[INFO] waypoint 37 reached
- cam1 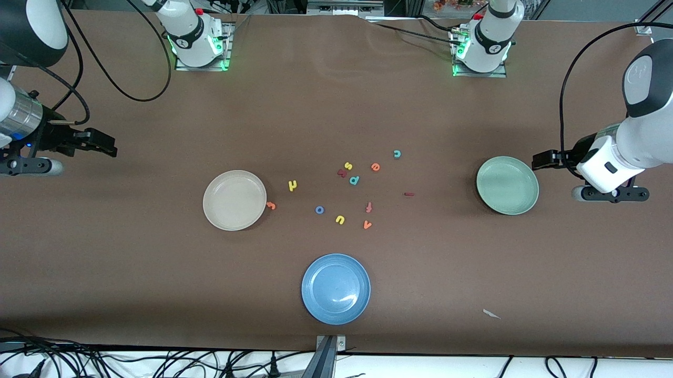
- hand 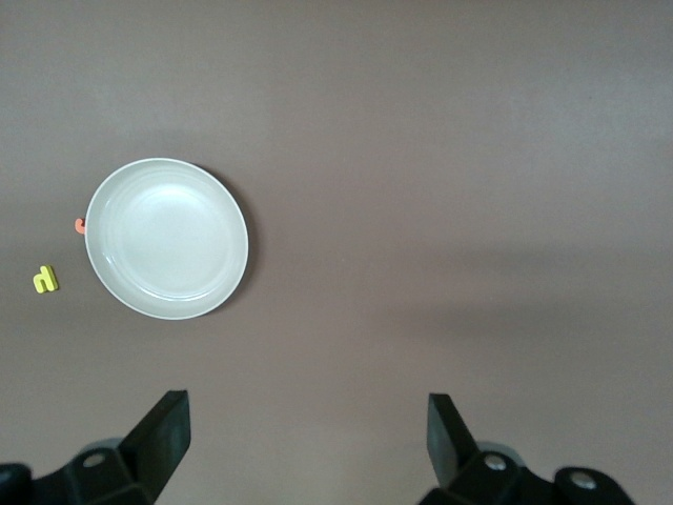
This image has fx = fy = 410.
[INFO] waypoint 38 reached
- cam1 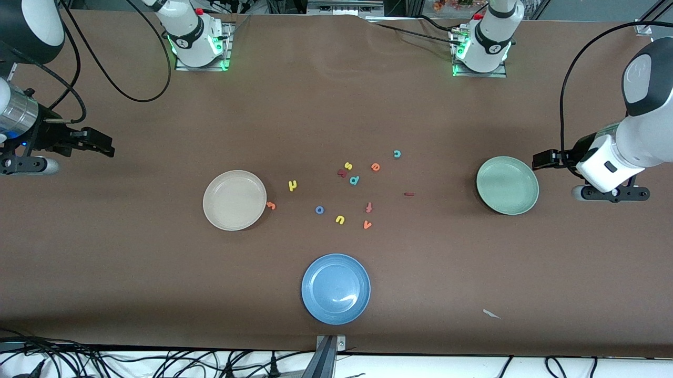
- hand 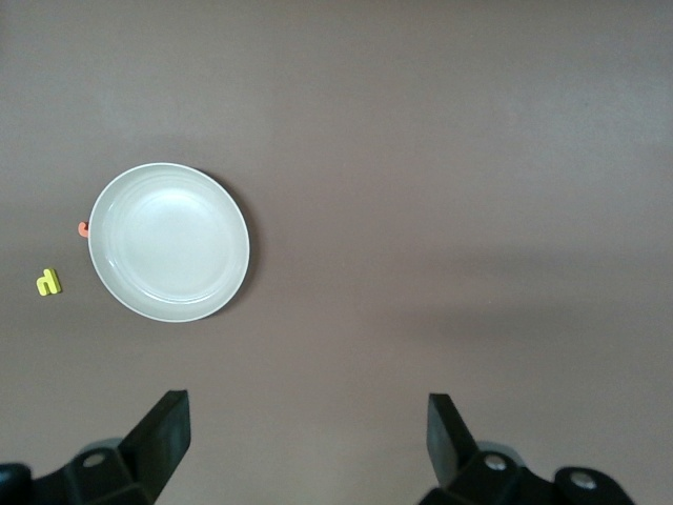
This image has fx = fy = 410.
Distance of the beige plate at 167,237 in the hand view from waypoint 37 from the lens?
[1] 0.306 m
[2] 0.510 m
[2]
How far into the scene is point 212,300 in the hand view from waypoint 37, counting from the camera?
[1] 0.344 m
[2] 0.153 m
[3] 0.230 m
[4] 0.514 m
[4]
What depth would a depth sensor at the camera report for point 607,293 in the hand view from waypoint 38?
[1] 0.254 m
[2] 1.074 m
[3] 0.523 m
[3]
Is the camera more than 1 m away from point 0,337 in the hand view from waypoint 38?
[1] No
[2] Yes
[1]
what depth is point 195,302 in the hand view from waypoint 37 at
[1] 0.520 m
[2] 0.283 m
[1]
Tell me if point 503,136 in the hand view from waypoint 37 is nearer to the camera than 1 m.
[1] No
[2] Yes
[2]
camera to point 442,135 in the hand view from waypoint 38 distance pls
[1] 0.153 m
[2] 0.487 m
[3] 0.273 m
[2]
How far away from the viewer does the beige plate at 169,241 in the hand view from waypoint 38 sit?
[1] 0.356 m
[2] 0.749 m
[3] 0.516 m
[3]
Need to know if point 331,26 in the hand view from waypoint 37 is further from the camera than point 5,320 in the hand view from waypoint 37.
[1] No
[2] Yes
[1]
